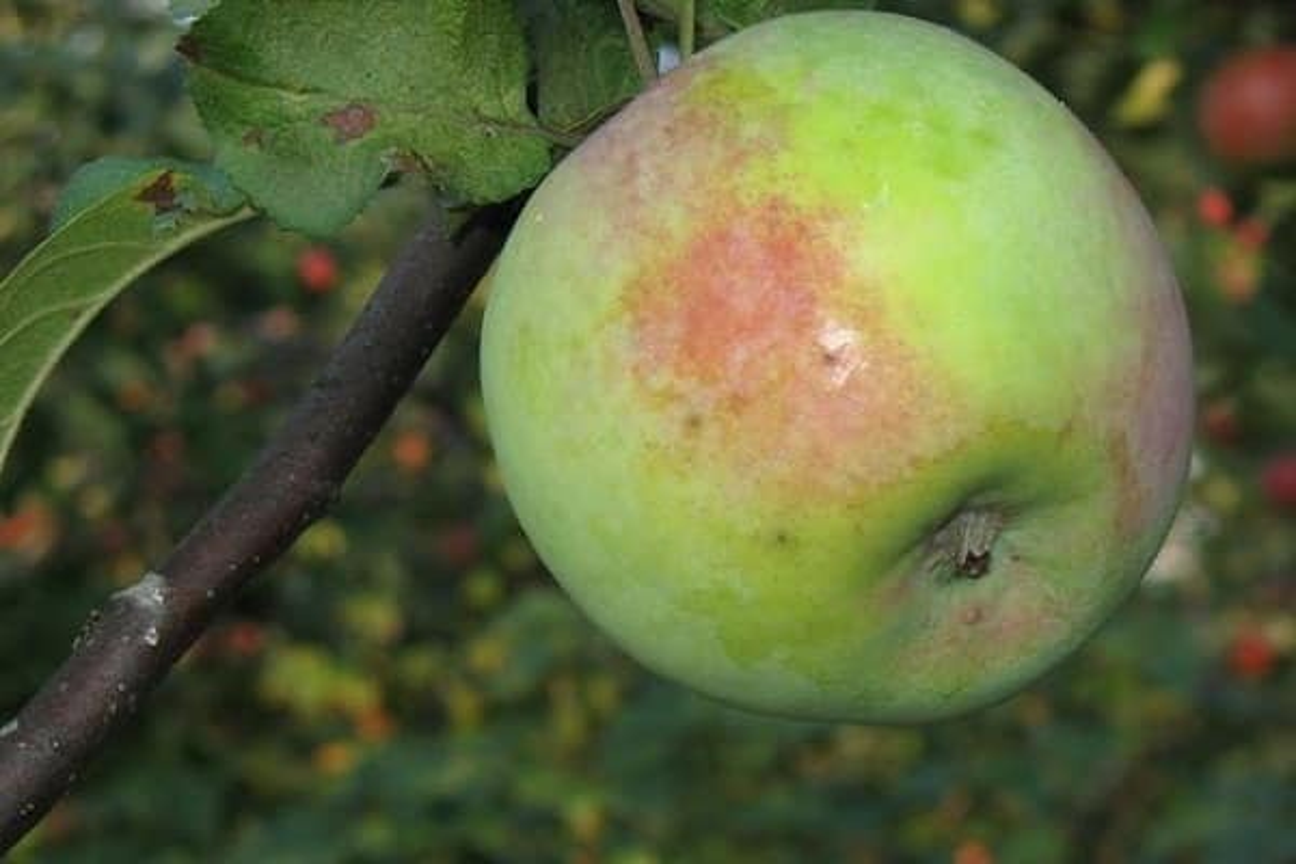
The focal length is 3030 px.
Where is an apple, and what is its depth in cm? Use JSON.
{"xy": [839, 374], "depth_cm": 31.1}
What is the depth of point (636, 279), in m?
0.32
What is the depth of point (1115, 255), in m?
0.33
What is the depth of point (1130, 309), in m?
0.32
